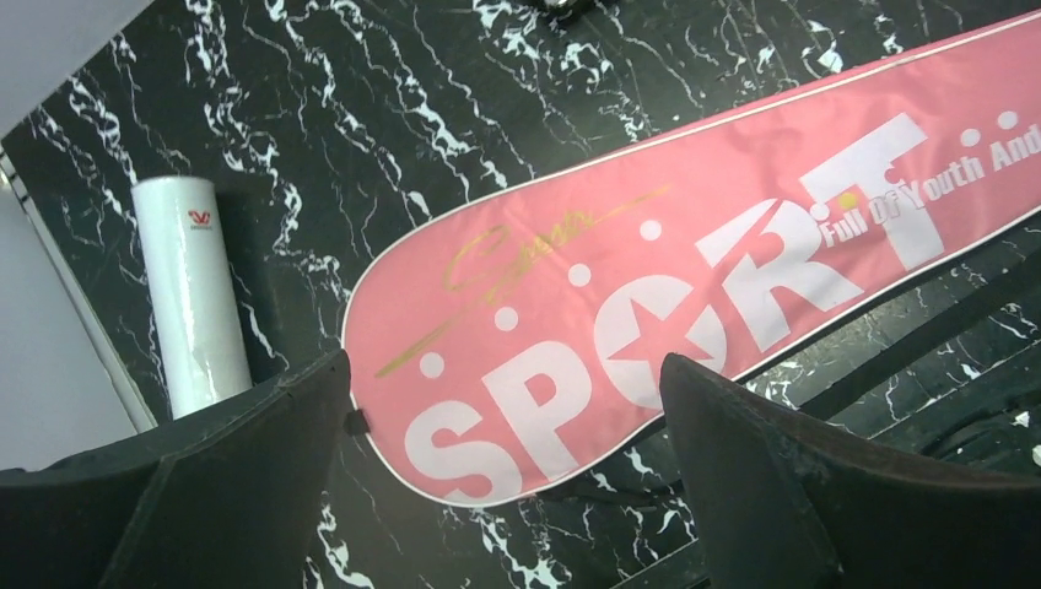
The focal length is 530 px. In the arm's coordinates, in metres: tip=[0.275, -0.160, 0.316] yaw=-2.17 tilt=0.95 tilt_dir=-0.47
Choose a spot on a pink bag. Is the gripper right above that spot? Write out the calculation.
Pink bag: pixel (699, 246)
Going straight down, the gripper lands at: (567, 342)
Offset right in the image ~ 0.096 m
Offset up in the image ~ 0.072 m
Image right, in the arm's axes = (cos(yaw), sin(yaw)) = (cos(-2.17), sin(-2.17)) = (-0.564, -0.826)
Image up, in the arm's axes = (-sin(yaw), cos(yaw)) = (0.826, -0.564)
Move = offset right * image right + offset up * image up = 0.096 * (-0.564, -0.826) + 0.072 * (0.826, -0.564) = (0.005, -0.120) m
Target = tip + move = (0.275, -0.160) + (0.005, -0.120) = (0.280, -0.280) m
Distance to move = sqrt(0.005**2 + (-0.120)**2) = 0.120 m
Lined up (within 0.02 m)? 0.120 >= 0.02, so no
